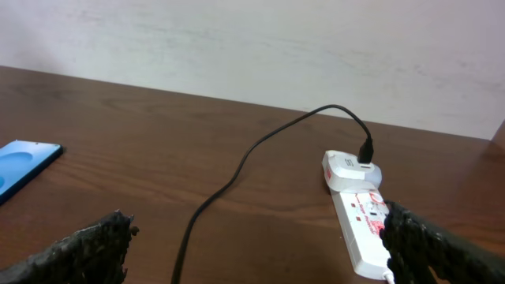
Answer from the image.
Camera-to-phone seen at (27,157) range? 34.9 cm.
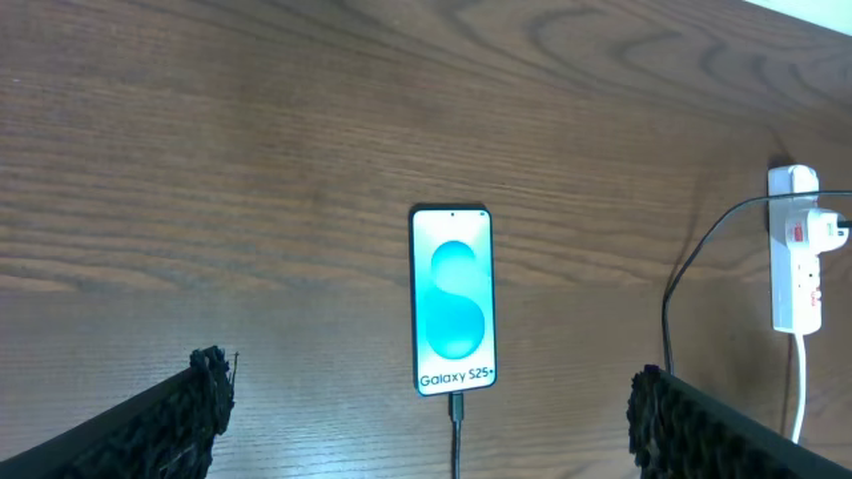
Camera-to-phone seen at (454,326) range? 37.1 cm.
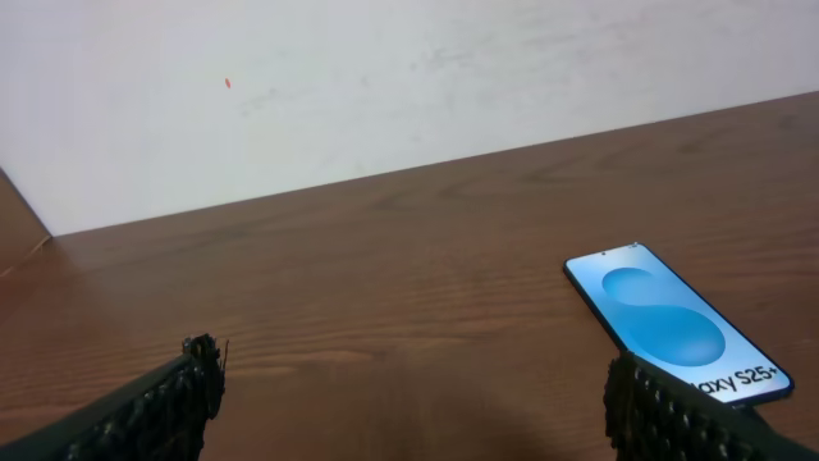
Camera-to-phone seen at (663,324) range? 28.9 cm.
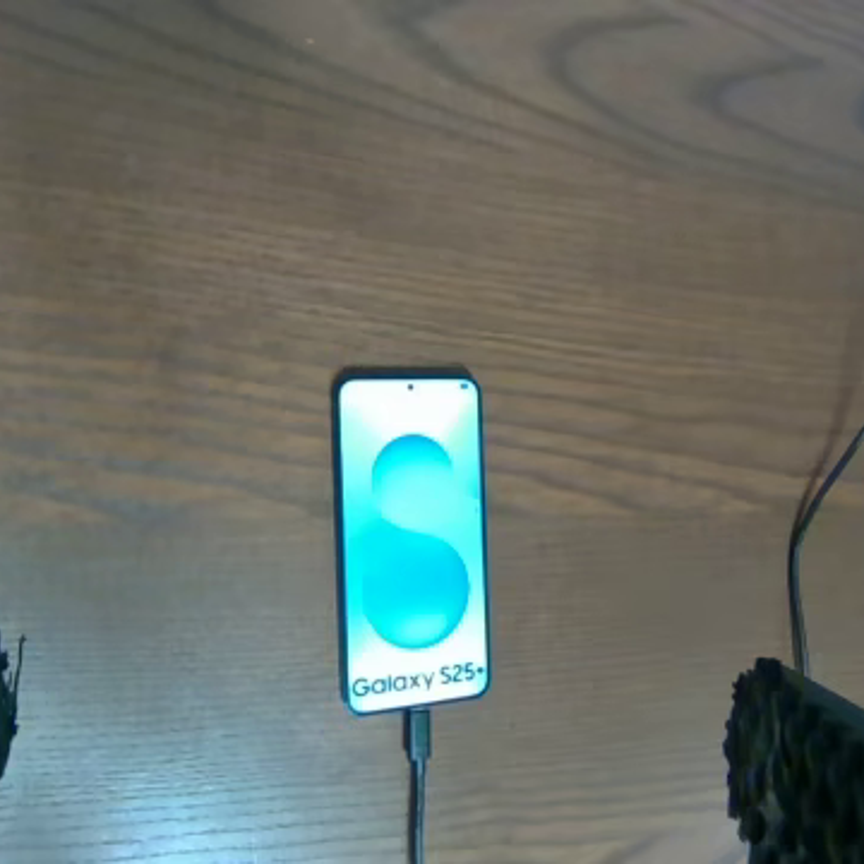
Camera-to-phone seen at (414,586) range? 37.1 cm.
